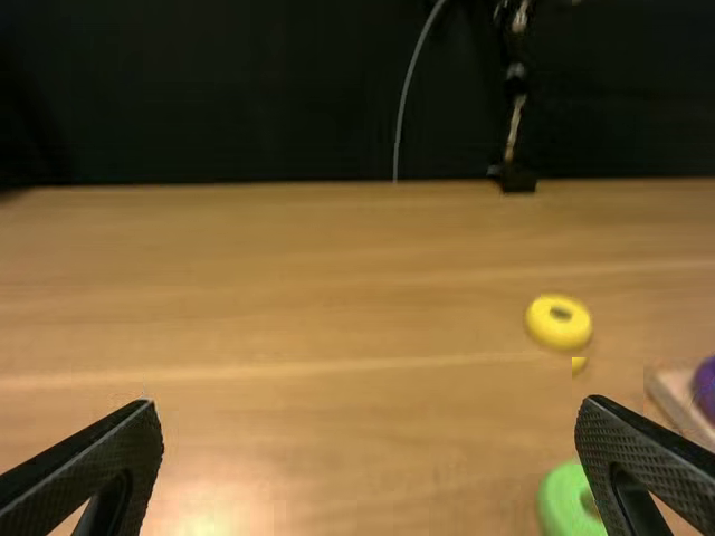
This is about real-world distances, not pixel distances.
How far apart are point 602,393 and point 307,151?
528mm

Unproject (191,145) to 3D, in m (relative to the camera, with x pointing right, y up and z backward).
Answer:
(-0.254, 0.180, -0.651)

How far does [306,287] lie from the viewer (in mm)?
392

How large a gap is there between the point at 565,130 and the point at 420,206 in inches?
13.02

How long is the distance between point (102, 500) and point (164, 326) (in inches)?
11.81

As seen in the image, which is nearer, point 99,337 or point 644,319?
point 99,337

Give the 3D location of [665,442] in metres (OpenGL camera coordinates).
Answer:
(0.046, -0.027, -0.065)

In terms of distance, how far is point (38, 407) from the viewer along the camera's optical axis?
0.273 m

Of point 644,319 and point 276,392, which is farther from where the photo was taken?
point 644,319

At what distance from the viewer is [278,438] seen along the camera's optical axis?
0.257 meters

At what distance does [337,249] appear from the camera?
1.478 ft

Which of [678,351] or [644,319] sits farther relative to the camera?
[644,319]

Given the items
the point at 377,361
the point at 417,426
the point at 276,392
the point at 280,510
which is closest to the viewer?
the point at 280,510

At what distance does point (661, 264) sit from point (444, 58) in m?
0.396

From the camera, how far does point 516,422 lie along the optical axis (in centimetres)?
27.0

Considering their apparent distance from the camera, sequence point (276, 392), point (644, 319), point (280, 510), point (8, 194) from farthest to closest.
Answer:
1. point (8, 194)
2. point (644, 319)
3. point (276, 392)
4. point (280, 510)

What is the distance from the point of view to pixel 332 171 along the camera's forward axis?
2.289 feet

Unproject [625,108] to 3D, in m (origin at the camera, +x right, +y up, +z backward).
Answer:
(0.421, 0.251, -0.690)

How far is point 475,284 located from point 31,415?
344 mm

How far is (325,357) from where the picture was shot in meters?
0.316

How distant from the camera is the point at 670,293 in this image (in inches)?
15.50

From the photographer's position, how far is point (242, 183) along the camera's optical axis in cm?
69.1

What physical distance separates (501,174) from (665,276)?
0.240 m
